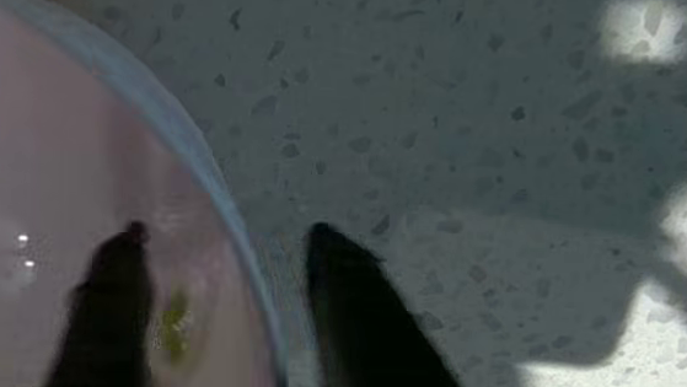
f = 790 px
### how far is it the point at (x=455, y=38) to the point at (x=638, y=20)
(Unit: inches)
1.1

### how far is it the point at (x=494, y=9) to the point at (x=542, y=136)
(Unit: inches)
1.0

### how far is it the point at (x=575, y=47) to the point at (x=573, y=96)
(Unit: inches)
0.3

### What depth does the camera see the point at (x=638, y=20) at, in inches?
5.7

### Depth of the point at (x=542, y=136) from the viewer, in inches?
6.0

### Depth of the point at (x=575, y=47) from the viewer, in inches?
5.7

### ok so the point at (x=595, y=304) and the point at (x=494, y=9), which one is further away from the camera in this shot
point at (x=595, y=304)

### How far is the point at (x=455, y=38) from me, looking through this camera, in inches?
5.6

